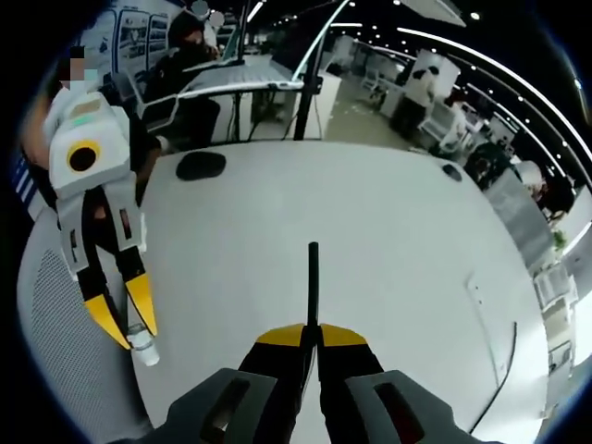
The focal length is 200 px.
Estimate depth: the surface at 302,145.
roughly 43.9 cm

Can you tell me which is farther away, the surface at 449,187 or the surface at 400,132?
the surface at 400,132

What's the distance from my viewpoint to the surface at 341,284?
roughly 25.4 cm

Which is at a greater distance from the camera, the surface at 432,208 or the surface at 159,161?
the surface at 432,208

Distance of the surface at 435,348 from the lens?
roughly 21.2 cm

